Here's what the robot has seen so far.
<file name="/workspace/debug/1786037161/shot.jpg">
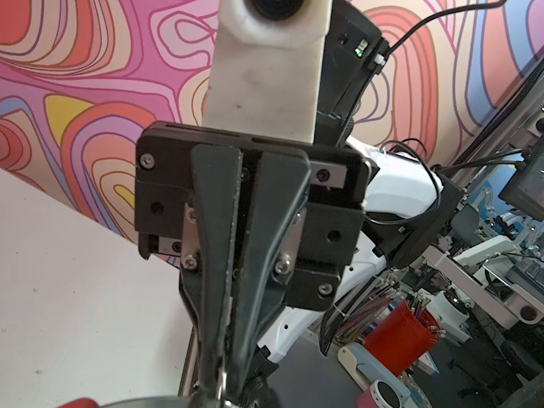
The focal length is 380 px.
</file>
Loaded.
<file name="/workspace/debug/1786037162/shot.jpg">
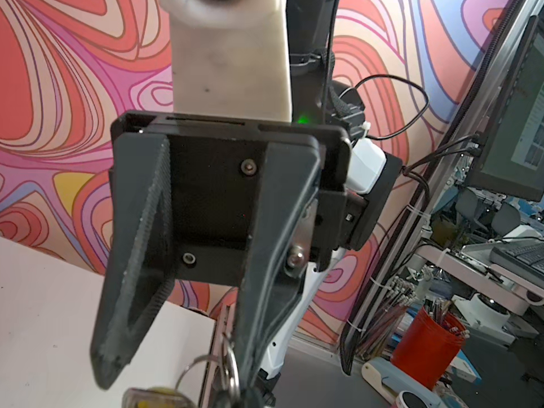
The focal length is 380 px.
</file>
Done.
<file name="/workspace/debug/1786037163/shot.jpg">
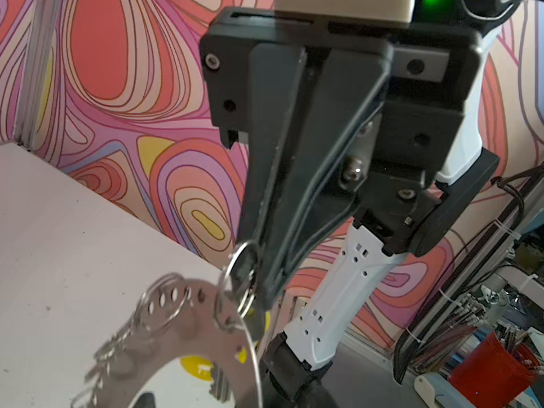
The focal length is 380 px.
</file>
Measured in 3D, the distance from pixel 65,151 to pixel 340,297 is 78cm.
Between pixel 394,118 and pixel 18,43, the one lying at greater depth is pixel 18,43.
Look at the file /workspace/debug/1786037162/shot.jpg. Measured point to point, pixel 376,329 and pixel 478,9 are 62cm apart.
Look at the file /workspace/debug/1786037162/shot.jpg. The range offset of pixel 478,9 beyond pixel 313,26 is 47cm.
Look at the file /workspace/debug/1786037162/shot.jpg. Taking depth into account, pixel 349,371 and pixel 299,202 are 81cm apart.
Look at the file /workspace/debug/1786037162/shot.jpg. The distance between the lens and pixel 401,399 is 76cm.
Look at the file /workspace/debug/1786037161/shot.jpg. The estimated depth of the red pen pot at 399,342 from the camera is 90cm.
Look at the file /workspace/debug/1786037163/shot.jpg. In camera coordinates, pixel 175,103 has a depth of 80cm.
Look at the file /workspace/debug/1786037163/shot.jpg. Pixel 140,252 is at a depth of 76cm.
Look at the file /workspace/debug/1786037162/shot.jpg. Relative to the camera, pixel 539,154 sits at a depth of 74cm.
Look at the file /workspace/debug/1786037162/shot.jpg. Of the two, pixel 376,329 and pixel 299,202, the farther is pixel 376,329.
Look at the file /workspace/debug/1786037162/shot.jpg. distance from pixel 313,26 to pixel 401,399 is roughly 73cm
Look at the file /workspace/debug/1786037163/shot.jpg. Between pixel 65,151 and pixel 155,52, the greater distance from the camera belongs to pixel 65,151.
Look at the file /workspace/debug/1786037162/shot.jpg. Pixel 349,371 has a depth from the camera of 85cm.
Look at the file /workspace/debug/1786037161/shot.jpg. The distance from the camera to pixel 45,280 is 55cm.
